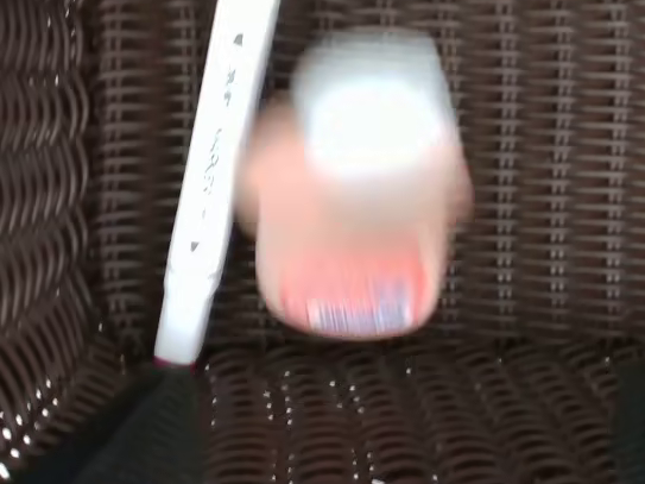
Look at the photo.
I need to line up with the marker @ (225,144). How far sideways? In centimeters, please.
5.3 cm to the left, more or less.

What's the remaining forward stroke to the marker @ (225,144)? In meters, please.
The marker @ (225,144) is 0.112 m ahead.

